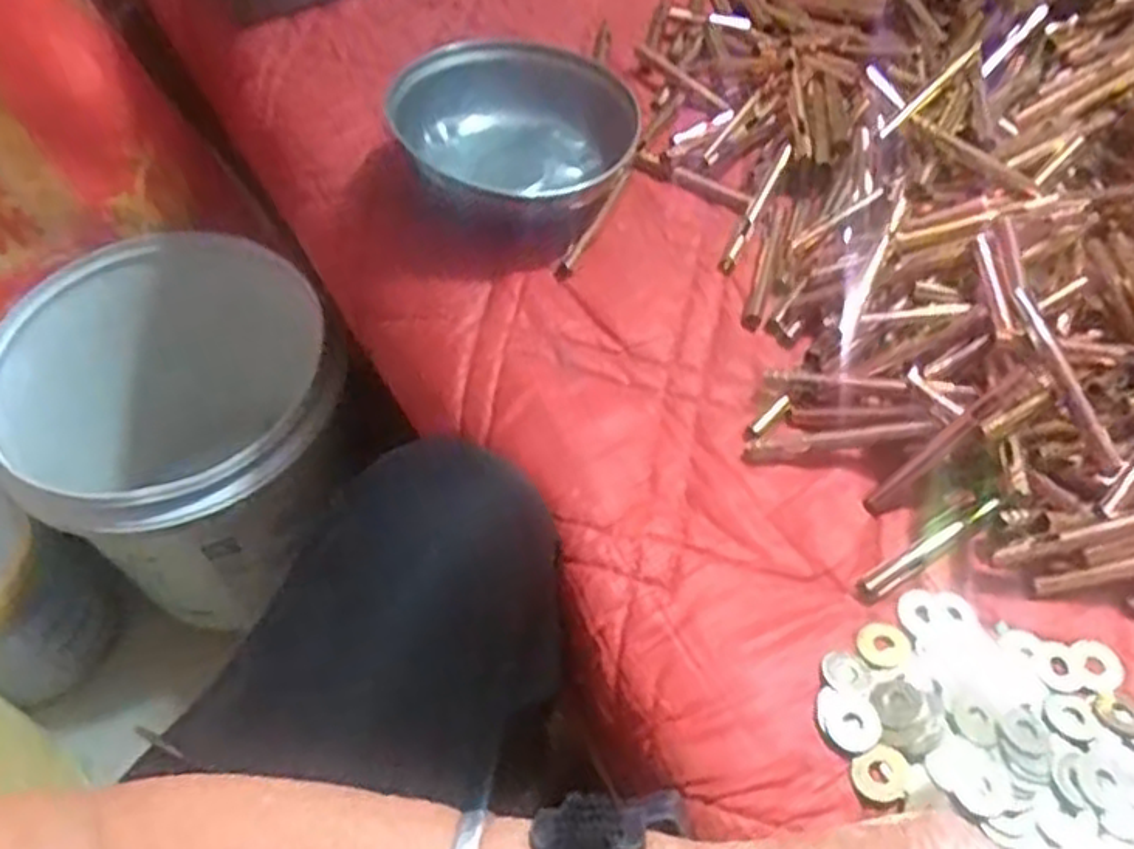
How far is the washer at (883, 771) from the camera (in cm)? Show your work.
Edge pixels: (849, 774), (910, 774)
Physical size ≈ 2.4 cm
Size in pixels = 910 − 849 = 61 px
Focal length ≈ 920 px
Depth = focal length × physical size / size in pixels = 920 × 2.4 / 61 = 36.2 cm
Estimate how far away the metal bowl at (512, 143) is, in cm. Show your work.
Edge pixels: (388, 129), (641, 129)
Physical size ≈ 14.6 cm
Size in pixels = 641 − 388 = 253 px
Depth = focal length × physical size / size in pixels = 920 × 14.6 / 253 = 53.1 cm
